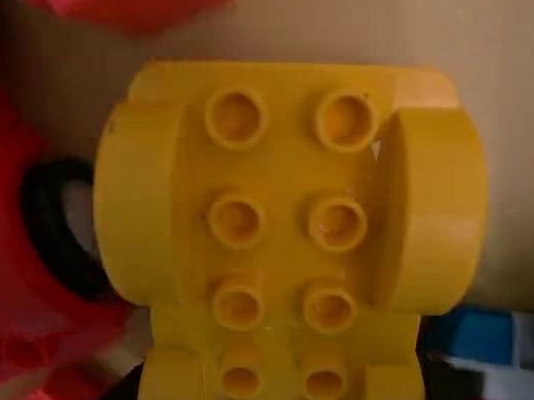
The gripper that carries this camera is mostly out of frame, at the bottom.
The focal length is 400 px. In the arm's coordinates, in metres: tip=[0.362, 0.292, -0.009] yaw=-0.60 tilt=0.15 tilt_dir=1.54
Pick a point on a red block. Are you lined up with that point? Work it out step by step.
Red block: pixel (68, 392)
Spot straight below the gripper: (280, 382)
Gap right in the picture: about -0.053 m
Gap up in the picture: about -0.005 m
Picture right, in the arm's axes = (cos(yaw), sin(yaw)) = (cos(-0.60), sin(-0.60)) = (0.825, -0.565)
Picture up, in the arm's axes = (-sin(yaw), cos(yaw)) = (0.565, 0.825)
Move = gap right * picture right + gap up * picture up = -0.053 * (0.825, -0.565) + (-0.005) * (0.565, 0.825) = (-0.047, 0.026) m
New position = tip + move = (0.362, 0.292) + (-0.047, 0.026) = (0.315, 0.318) m
Distance to move = sqrt((-0.047)^2 + 0.026^2) = 0.054 m
Lined up (within 0.02 m)? 0.054 >= 0.02, so no
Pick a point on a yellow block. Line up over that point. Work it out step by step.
Yellow block: pixel (291, 209)
Spot straight below the gripper: (280, 382)
Gap right in the picture: about 0.003 m
Gap up in the picture: about 0.046 m
Picture right, in the arm's axes = (cos(yaw), sin(yaw)) = (cos(-0.60), sin(-0.60)) = (0.825, -0.565)
Picture up, in the arm's axes = (-sin(yaw), cos(yaw)) = (0.565, 0.825)
Move = gap right * picture right + gap up * picture up = 0.003 * (0.825, -0.565) + 0.046 * (0.565, 0.825) = (0.028, 0.036) m
New position = tip + move = (0.362, 0.292) + (0.028, 0.036) = (0.390, 0.328) m
Distance to move = sqrt(0.028^2 + 0.036^2) = 0.046 m
Lined up to begin with (within 0.02 m)? 0.046 >= 0.02, so no
